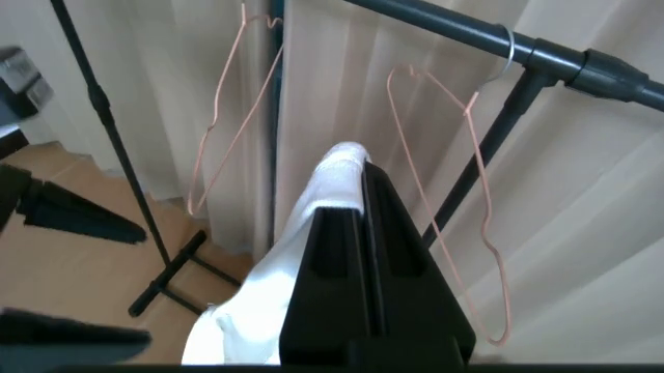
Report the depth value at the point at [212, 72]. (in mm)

803 millimetres from the camera.

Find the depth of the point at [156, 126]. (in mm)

I'd say 1150 millimetres.

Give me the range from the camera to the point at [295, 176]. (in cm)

I'd say 90.6 centimetres.

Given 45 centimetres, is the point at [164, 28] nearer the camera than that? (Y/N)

N.

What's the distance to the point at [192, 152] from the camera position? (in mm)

Approximately 1109 millimetres.

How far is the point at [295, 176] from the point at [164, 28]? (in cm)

Looks like 46.8 centimetres.

